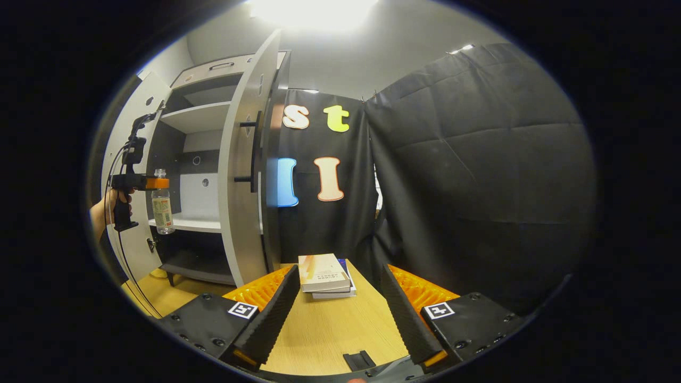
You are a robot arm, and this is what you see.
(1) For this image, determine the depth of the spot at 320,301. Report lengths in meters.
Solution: 0.494m
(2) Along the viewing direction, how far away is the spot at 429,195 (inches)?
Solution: 26.6in
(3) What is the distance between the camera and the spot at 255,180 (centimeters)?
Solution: 22.0cm
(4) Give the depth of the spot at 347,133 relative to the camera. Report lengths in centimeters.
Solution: 104.8cm
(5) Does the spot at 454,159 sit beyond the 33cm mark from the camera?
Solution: Yes
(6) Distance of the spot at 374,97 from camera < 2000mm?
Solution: Yes
